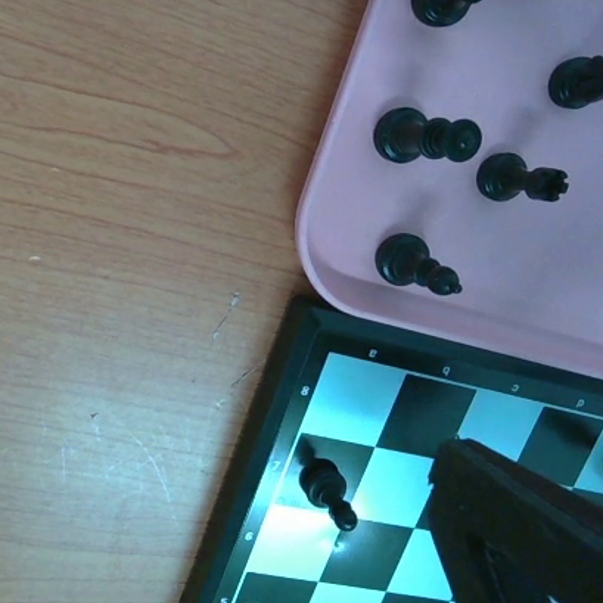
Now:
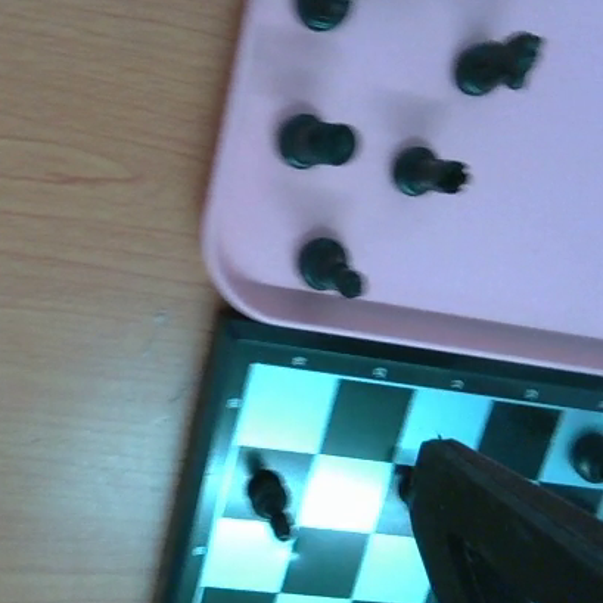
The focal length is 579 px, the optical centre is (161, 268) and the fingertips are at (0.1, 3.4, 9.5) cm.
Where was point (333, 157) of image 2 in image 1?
[455, 151]
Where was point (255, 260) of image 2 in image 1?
[343, 250]
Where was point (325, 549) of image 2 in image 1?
[368, 541]
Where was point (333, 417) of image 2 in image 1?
[396, 412]
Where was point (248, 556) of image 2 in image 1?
[293, 544]
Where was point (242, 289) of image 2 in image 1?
[328, 278]
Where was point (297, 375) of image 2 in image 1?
[368, 367]
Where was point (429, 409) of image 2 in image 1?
[486, 410]
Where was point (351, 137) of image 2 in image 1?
[478, 133]
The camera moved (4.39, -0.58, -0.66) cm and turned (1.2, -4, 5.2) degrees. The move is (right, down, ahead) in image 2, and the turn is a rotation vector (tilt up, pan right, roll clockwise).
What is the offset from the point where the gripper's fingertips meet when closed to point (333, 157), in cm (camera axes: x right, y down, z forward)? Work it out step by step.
In image 1: (455, 151)
Lens distortion: small
Without the rotation = (455, 151) rotated by (-1.2, 4, -5.2) degrees = (494, 130)
Shift in x = 494 - 333 = 161 px
Pixels from centre = 494 - 161 = 333 px
Depth = (focal length * move right - pixels from centre * move ahead) / shift = (579 * 4.39 - 333 * (-0.66)) / 161 = (2541.81 - (-219.78)) / 161 = 2761.59 / 161 = 17.2 cm
Right of the camera = (x - centre x) * depth / focal length = (333 - 161) * 17.2 / 579 = 5.1 cm
Down from the camera = (y - centre y) * depth / focal length = (157 - 268) * 17.2 / 579 = -3.3 cm
Offset = (right, down, depth) - fingertips = (5.1, -3.3, 17.2) - (0.1, 3.4, 9.5) = (5.0, -6.7, 7.7) cm
Between the fingers? no
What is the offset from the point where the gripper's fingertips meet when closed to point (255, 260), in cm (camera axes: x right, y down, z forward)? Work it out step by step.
In image 1: (343, 250)
Lens distortion: small
Without the rotation = (343, 250) rotated by (-1.2, 4, -5.2) degrees = (386, 243)
Shift in x = 386 - 255 = 131 px
Pixels from centre = 386 - 161 = 225 px
Depth = (focal length * move right - pixels from centre * move ahead) / shift = (579 * 4.39 - 225 * (-0.66)) / 131 = (2541.81 - (-148.5)) / 131 = 2690.31 / 131 = 20.5 cm
Right of the camera = (x - centre x) * depth / focal length = (255 - 161) * 20.5 / 579 = 3.3 cm
Down from the camera = (y - centre y) * depth / focal length = (260 - 268) * 20.5 / 579 = -0.3 cm
Offset = (right, down, depth) - fingertips = (3.3, -0.3, 20.5) - (0.1, 3.4, 9.5) = (3.2, -3.7, 11.0) cm
Between the fingers? no
